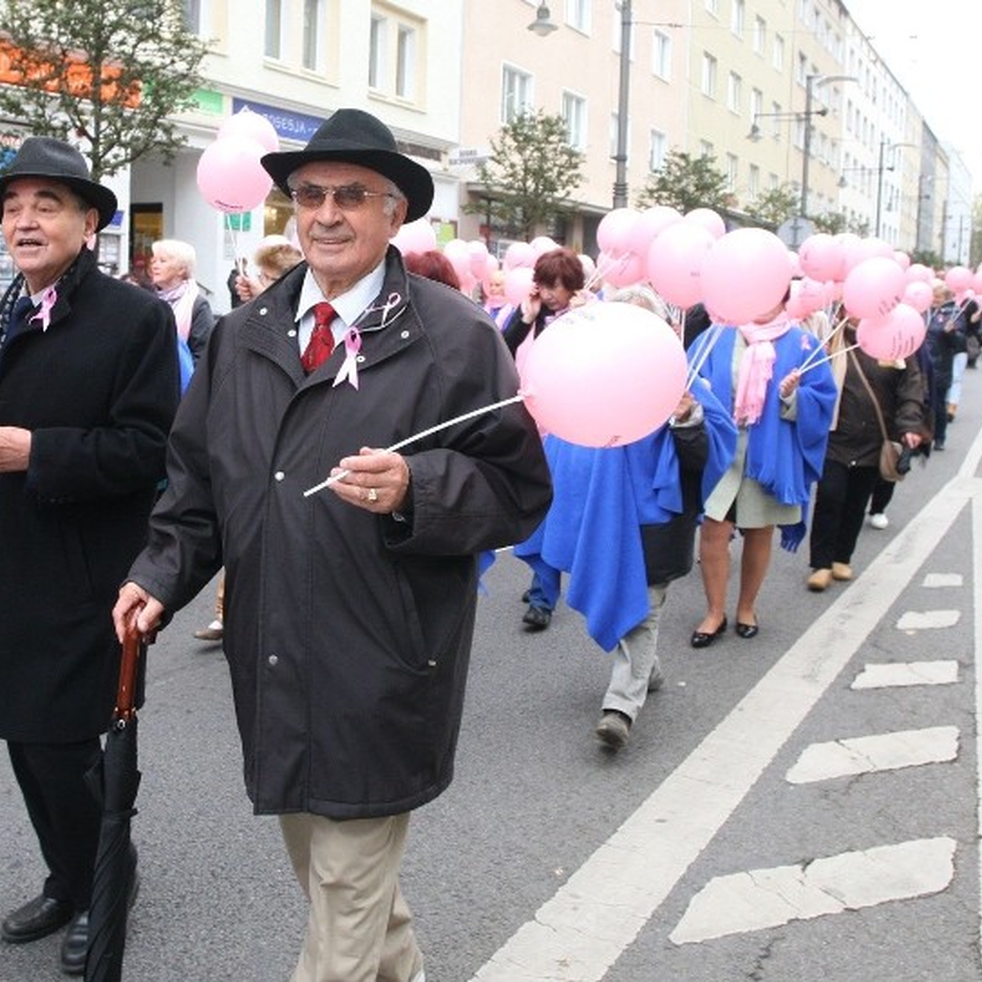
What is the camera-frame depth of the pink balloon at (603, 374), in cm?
266.8
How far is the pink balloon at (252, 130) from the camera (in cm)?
707.0
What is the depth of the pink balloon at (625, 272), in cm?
776.6
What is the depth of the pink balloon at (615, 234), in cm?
784.0
